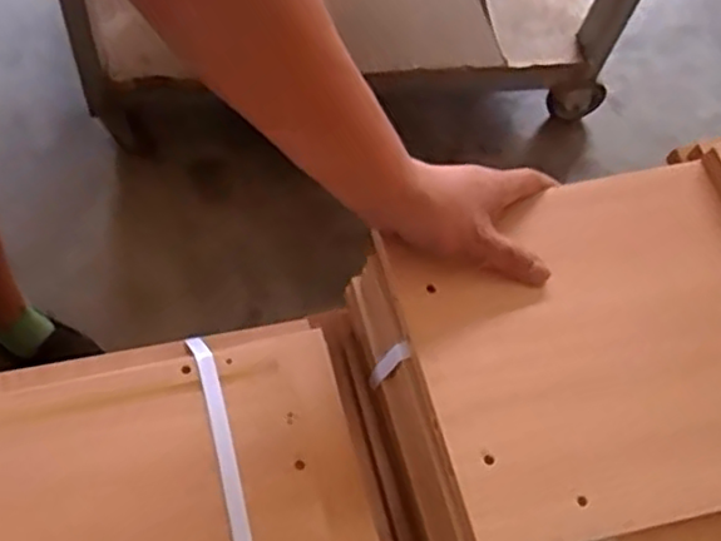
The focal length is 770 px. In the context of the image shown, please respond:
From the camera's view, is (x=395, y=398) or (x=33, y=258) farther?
(x=33, y=258)

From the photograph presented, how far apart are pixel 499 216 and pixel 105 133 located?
892mm

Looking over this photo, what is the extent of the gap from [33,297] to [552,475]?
836mm

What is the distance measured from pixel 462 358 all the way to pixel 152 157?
870mm

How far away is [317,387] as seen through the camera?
0.567m

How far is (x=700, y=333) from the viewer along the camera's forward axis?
576mm

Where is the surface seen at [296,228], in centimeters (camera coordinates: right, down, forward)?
(-10.2, -6.5, 122.5)

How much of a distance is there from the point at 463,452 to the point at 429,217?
6.13 inches

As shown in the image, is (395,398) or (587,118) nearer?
(395,398)

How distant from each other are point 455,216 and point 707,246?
0.209 meters

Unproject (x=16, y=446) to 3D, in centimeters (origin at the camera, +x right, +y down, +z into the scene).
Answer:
(-24.9, 12.8, 53.1)

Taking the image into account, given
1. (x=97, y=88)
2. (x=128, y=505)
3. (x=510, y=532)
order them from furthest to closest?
(x=97, y=88) > (x=128, y=505) > (x=510, y=532)

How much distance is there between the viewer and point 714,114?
146.9 centimetres

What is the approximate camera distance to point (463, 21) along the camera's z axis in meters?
1.301

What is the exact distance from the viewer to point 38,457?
53.3cm

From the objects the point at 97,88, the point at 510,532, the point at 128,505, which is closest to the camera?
the point at 510,532

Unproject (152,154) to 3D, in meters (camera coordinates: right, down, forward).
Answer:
(-0.345, -0.192, 1.270)

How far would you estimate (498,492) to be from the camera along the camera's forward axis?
0.496m

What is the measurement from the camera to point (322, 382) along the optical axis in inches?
22.47

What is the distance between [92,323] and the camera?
1.084 meters

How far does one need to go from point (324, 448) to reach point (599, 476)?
0.595 ft

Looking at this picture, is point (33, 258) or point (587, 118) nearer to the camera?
point (33, 258)

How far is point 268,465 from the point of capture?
0.518 metres
